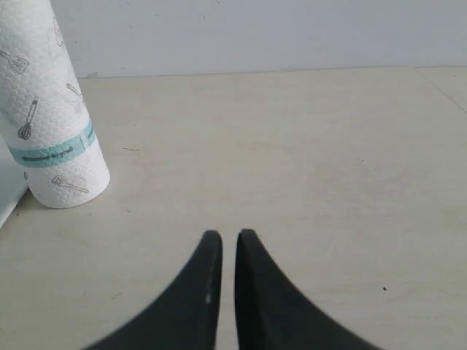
the roll @ column 47, row 131 lateral offset from jaws:
Left 16.6 centimeters.
the roll @ column 47, row 131 forward offset from the jaw tips along the gripper's axis:
22.0 centimeters.
